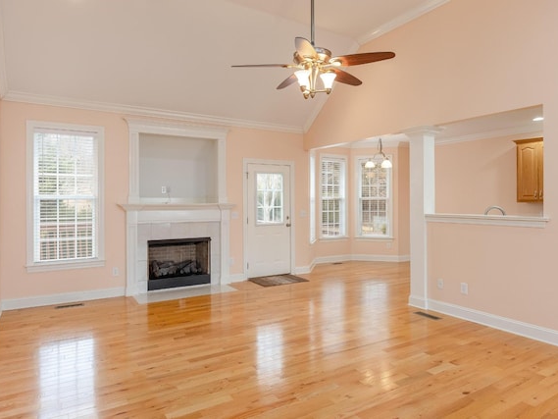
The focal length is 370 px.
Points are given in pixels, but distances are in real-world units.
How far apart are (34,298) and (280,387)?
13.0 ft

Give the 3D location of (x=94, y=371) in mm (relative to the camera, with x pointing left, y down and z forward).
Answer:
(1522, 1336, 3007)

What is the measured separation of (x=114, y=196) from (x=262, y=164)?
102 inches

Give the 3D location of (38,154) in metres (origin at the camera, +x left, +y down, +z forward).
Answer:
(3.26, -0.75, 4.93)

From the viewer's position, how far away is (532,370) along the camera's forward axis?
3056mm

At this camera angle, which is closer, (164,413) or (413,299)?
(164,413)

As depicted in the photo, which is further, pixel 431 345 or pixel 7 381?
pixel 431 345

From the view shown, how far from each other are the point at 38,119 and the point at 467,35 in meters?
5.46

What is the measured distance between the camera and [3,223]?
15.4 feet

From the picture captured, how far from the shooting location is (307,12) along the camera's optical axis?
15.4 ft

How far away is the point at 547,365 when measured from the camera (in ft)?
10.3

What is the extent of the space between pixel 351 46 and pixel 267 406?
5.08 metres

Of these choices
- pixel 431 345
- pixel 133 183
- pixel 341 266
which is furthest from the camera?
pixel 341 266

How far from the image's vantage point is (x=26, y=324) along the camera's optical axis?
13.7ft

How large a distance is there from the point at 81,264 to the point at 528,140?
7.19 meters

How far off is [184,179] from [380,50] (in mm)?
3832

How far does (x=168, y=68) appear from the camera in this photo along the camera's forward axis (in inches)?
199

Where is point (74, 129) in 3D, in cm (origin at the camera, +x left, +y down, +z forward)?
(289, -113, 513)

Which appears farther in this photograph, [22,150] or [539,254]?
[22,150]

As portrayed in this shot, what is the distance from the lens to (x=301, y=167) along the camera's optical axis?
7.17 m

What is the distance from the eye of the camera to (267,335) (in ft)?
12.6

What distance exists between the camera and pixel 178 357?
3291 mm

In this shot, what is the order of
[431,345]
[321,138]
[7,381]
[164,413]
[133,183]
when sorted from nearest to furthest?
[164,413] → [7,381] → [431,345] → [133,183] → [321,138]
